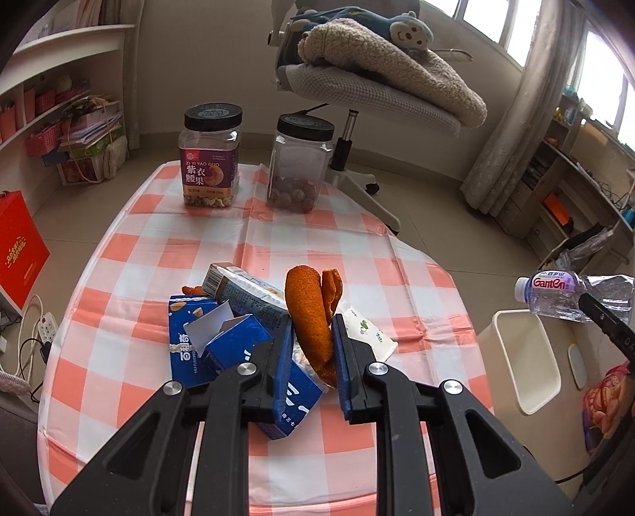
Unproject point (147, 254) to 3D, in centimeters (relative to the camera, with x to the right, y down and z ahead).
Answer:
(-24.8, -1.3, 30.8)

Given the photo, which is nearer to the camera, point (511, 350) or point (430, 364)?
point (430, 364)

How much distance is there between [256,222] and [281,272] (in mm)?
108

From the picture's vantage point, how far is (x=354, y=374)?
0.077 meters

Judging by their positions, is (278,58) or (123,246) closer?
(123,246)

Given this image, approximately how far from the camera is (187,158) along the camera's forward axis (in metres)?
0.321

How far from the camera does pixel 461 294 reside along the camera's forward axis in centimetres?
78.6

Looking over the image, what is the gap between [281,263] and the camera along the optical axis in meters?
0.353

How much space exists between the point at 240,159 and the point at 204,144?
0.872m

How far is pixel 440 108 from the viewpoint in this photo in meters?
0.464

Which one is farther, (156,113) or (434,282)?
(156,113)

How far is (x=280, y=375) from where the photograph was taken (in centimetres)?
7.8

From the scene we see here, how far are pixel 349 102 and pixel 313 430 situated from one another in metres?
0.530

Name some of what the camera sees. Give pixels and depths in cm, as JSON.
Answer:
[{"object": "counter", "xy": [246, 246], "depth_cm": 35.5}]

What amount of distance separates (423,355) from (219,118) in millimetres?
438

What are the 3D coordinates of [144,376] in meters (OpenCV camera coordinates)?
(-0.185, 0.125, 0.201)

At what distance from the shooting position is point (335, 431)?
0.213 m

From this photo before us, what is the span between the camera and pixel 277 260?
35.5 centimetres
